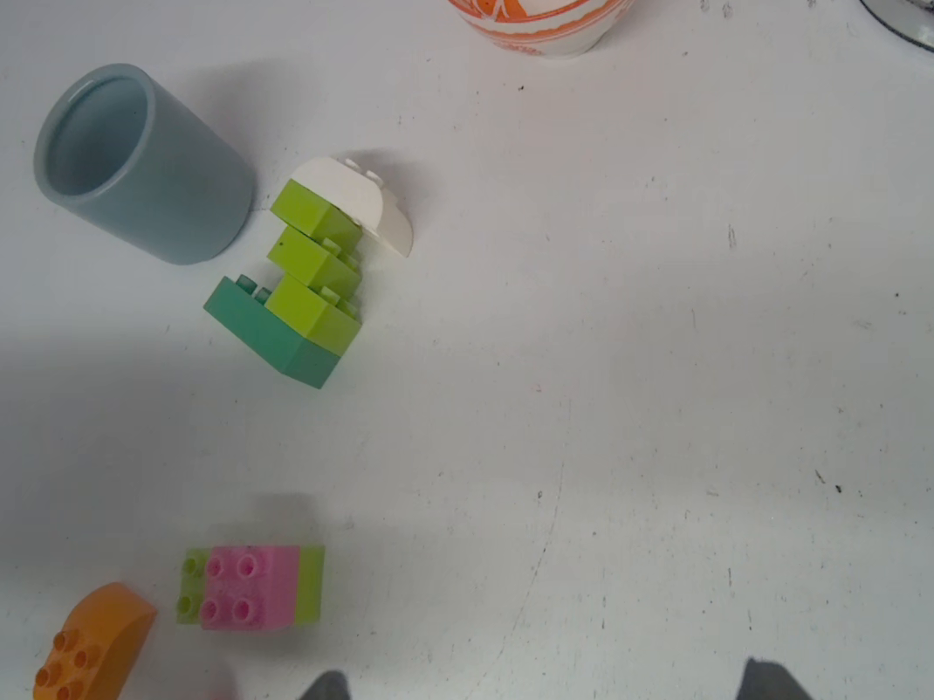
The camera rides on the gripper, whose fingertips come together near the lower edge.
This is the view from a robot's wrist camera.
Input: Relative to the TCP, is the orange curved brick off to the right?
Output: no
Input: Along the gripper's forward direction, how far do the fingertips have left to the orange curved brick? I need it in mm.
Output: 120
